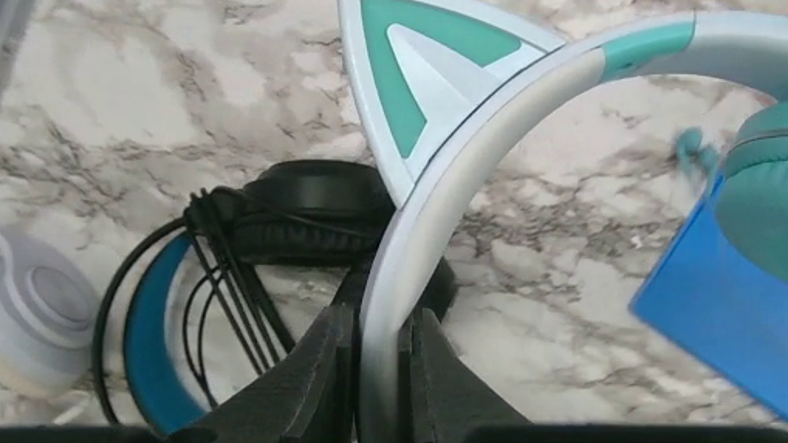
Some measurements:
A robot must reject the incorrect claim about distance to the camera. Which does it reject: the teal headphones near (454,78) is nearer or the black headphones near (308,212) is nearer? the black headphones is nearer
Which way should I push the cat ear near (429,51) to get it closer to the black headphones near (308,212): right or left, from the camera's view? left
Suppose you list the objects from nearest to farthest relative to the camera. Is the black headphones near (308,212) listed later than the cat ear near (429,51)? yes
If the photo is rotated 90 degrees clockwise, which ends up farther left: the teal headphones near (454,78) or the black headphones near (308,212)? the black headphones
